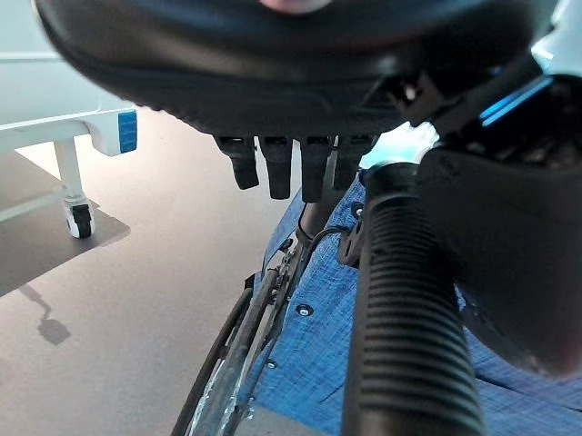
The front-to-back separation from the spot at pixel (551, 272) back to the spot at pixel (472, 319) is 3 cm.
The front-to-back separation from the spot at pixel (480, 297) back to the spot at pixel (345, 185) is 8 cm.
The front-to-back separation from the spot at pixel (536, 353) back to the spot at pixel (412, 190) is 4 cm.
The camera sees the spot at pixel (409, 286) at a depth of 6 cm.
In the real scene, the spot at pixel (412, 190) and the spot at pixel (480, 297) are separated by 4 cm, point to point.
